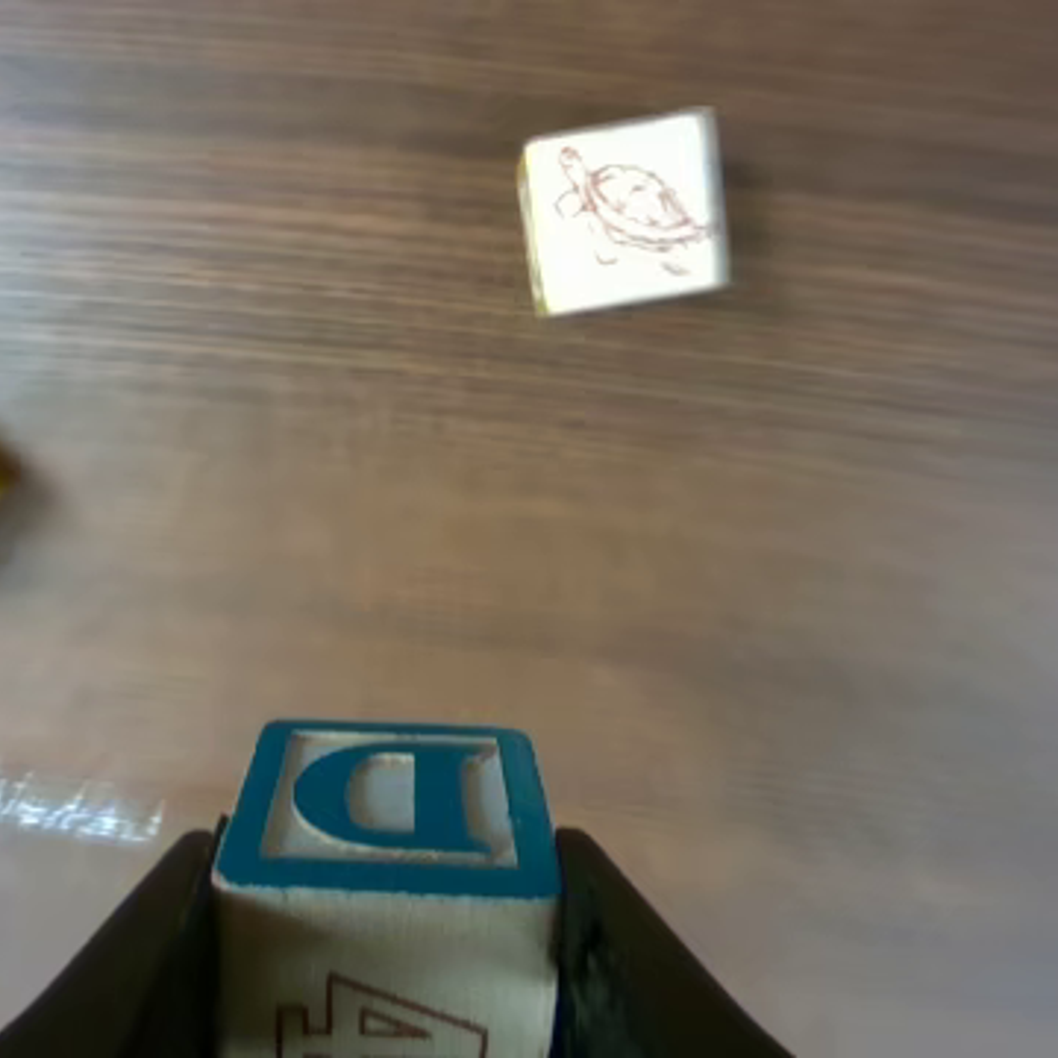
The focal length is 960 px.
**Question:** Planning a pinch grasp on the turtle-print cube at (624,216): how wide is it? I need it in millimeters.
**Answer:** 36 mm.

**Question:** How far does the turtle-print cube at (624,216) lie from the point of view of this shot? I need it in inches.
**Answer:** 6.8 in.

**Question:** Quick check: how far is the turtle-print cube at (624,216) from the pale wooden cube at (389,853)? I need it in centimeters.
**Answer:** 13.2 cm.

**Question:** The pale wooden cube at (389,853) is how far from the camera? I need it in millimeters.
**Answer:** 79 mm.

